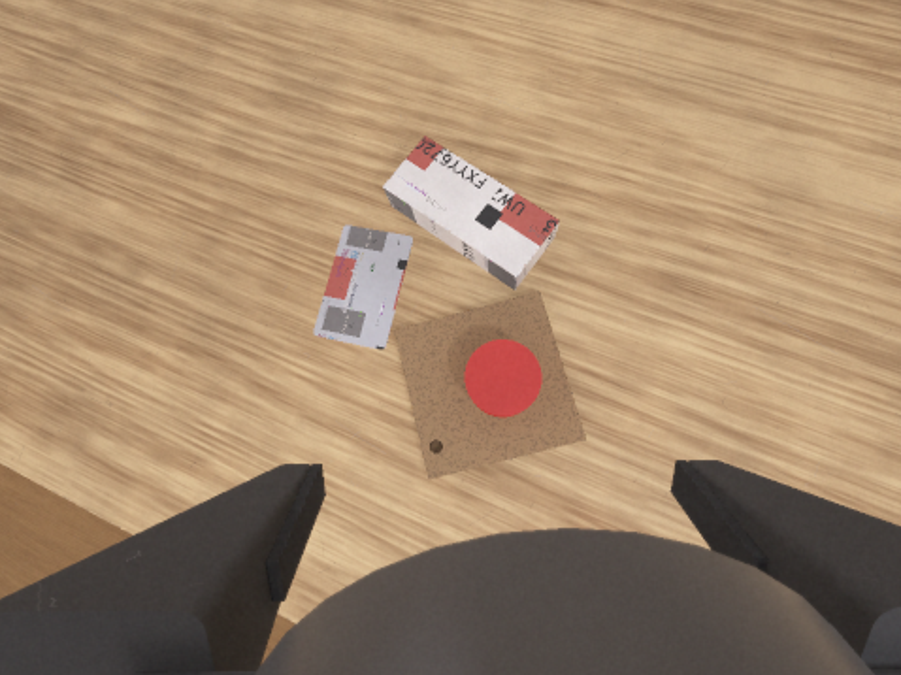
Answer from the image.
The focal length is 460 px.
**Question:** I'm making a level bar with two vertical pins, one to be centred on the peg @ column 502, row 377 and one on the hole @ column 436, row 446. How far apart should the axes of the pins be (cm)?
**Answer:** 5.9 cm

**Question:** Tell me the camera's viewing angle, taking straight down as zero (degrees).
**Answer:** 13°

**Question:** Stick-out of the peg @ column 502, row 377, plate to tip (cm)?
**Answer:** 2.7 cm

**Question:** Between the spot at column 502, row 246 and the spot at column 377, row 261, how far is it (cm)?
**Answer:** 9.3 cm

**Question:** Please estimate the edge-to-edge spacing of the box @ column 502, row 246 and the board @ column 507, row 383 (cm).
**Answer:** 0.7 cm

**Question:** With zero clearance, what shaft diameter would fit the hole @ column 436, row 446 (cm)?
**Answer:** 0.9 cm

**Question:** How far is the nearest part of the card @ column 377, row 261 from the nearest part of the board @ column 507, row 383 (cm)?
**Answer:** 0.5 cm

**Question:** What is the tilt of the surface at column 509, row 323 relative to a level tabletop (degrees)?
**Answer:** 0°

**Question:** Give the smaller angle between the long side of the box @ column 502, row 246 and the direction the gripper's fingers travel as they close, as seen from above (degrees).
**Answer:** 38°

